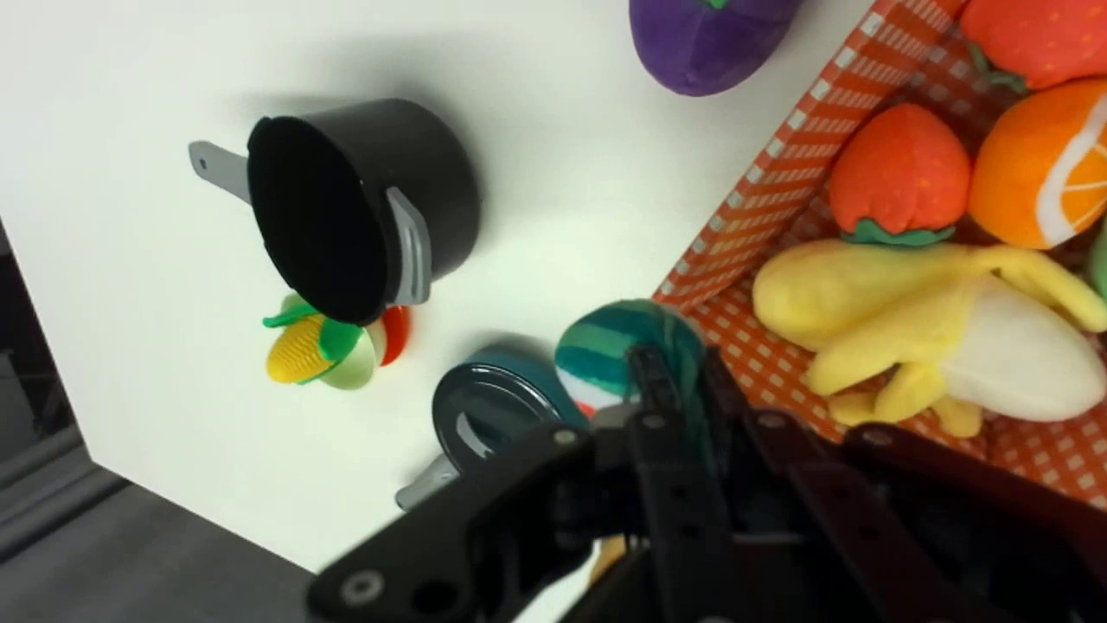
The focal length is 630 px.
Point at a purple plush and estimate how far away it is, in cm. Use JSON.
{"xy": [705, 40], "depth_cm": 23.8}
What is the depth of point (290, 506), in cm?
65.3
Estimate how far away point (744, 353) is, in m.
0.270
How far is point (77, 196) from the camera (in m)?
0.592
